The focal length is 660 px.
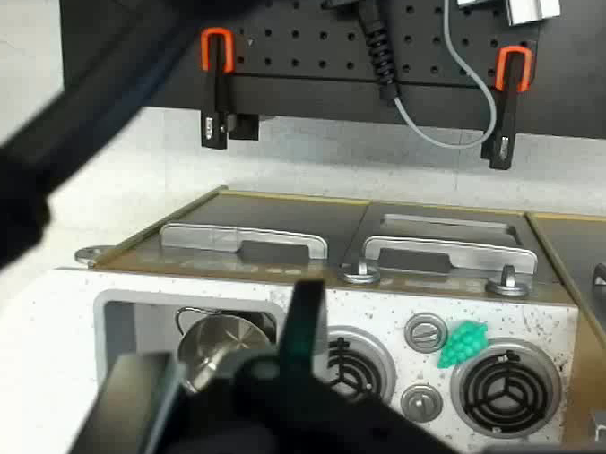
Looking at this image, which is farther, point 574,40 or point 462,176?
point 462,176

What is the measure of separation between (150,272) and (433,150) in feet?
2.174

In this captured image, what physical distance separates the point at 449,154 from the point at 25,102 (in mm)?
888

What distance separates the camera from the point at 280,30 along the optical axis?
664mm

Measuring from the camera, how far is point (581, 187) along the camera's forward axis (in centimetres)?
125.8

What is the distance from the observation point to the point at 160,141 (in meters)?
1.428

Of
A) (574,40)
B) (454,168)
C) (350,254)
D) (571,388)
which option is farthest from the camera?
(454,168)

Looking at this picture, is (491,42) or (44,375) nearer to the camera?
(491,42)

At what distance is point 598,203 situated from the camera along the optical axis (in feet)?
4.125

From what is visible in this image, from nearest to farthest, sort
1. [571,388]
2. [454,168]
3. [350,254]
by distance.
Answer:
[571,388] → [350,254] → [454,168]

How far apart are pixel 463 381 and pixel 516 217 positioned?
50.2 cm

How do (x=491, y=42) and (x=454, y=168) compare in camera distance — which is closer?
(x=491, y=42)

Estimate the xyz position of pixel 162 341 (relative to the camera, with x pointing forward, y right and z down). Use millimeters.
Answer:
(949, -191, 160)

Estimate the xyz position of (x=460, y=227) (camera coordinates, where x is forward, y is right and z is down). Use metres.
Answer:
(1.033, 0.253, 0.000)

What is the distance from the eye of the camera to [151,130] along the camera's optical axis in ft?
4.679

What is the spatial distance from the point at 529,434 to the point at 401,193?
25.89 inches

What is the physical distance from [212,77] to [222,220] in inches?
16.32

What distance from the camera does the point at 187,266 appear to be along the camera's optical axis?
2.969 ft

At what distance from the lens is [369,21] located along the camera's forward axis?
2.045 feet

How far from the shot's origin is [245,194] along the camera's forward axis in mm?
1330

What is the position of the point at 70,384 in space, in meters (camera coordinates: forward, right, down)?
(0.940, -0.309, 0.213)

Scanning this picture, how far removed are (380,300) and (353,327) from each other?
50mm

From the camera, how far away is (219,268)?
899mm
